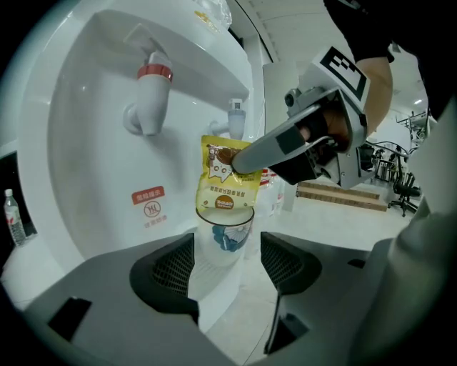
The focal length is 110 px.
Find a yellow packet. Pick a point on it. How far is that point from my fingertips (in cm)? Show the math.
Where the fingertips would meet: pixel (235, 232), depth ~ 11.0 cm
Yellow packet: pixel (223, 189), depth ~ 13.7 cm
Ahead = object depth - fingertip depth = 13.7 - 11.0 = 2.7 cm
Right of the fingertips ~ -1.4 cm
Down from the fingertips ~ -4.5 cm
Straight-line distance = sqrt(ahead**2 + right**2 + down**2) = sqrt(2.7**2 + (-1.4)**2 + (-4.5)**2) = 5.4 cm
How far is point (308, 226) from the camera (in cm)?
96.6
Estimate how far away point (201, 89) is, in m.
0.131
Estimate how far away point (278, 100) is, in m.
1.053
